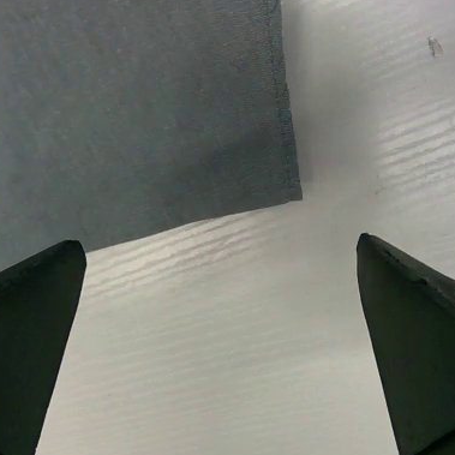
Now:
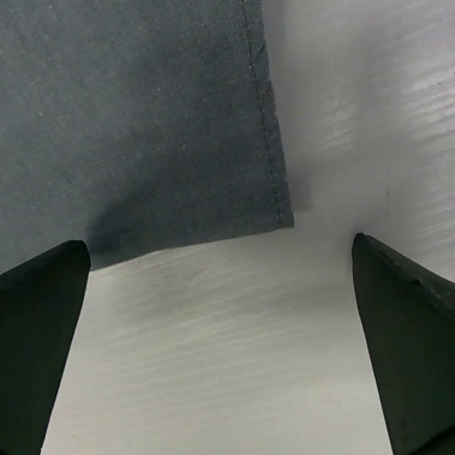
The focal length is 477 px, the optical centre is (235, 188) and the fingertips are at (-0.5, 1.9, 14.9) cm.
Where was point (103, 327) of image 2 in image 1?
[142, 290]
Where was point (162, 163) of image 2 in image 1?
[200, 149]
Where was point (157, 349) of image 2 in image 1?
[185, 311]
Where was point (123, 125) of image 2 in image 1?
[172, 119]
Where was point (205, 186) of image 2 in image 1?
[233, 167]
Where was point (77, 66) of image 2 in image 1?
[140, 72]
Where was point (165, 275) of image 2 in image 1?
[194, 245]
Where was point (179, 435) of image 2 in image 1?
[200, 393]
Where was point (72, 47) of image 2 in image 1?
[138, 58]
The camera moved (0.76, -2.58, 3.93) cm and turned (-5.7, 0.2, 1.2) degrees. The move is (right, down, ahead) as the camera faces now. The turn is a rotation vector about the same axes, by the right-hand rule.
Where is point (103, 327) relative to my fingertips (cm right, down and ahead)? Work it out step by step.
Match in image 1: (142, 290)
Lens distortion: small
Corrected for the turn = (142, 290) rotated by (5.7, -0.2, -1.2) degrees = (143, 243)
Parallax in y = 243 - 327 = -84 px
Pixels from centre = 243 - 188 = 55 px
Depth = (focal length × move down - pixels from centre × move ahead) / parallax = (477 × (-2.58) - 55 × 3.93) / (-84) = (-1230.66 - 216.15) / (-84) = -1446.81 / (-84) = 17.2 cm
Right of the camera = (x - centre x) × depth / focal length = (103 - 235) × 17.2 / 477 = -4.8 cm
Down from the camera = (y - centre y) × depth / focal length = (327 - 188) × 17.2 / 477 = 5.0 cm
From the fingertips = (right, down, depth) - fingertips = (-4.8, 5.0, 17.2) - (-0.5, 1.9, 14.9) = (-4.3, 3.1, 2.3) cm
If I closed now, would that point be between the fingertips? no
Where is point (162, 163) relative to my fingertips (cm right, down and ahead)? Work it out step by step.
Match in image 1: (200, 149)
Lens distortion: small
Corrected for the turn = (200, 149) rotated by (5.7, -0.2, -1.2) degrees = (197, 101)
Parallax in y = 101 - 163 = -62 px
Pixels from centre = 101 - 188 = -87 px
Depth = (focal length × move down - pixels from centre × move ahead) / parallax = (477 × (-2.58) - (-87) × 3.93) / (-62) = (-1230.66 - (-341.91)) / (-62) = -888.75 / (-62) = 14.3 cm
Right of the camera = (x - centre x) × depth / focal length = (162 - 235) × 14.3 / 477 = -2.2 cm
Down from the camera = (y - centre y) × depth / focal length = (163 - 188) × 14.3 / 477 = -0.7 cm
From the fingertips = (right, down, depth) - fingertips = (-2.2, -0.7, 14.3) - (-0.5, 1.9, 14.9) = (-1.7, -2.6, -0.6) cm
If I closed now, would that point be between the fingertips? no
